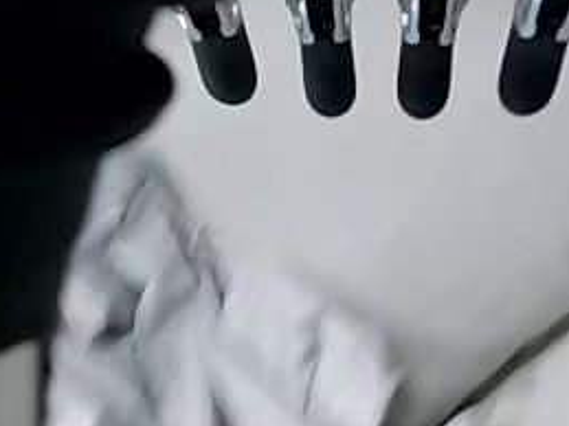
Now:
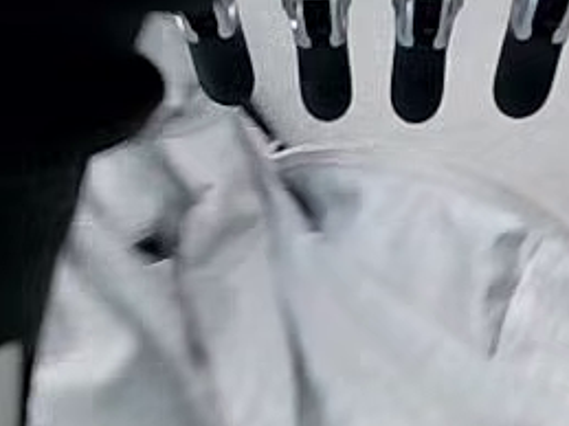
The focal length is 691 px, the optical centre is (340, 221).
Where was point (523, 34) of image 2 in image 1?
on the gripper
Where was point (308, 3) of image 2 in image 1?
on the gripper
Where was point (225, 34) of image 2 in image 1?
on the gripper
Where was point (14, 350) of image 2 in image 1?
on the gripper
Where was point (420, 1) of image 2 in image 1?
on the gripper
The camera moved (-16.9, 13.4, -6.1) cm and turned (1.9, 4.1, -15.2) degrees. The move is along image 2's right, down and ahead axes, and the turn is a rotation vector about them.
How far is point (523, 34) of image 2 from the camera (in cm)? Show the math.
In image 1: it moves with the camera, so can't triangulate
Depth by eye ≈ 16.8 cm
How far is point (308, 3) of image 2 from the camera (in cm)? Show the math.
In image 1: it moves with the camera, so can't triangulate
Depth by eye ≈ 16.8 cm
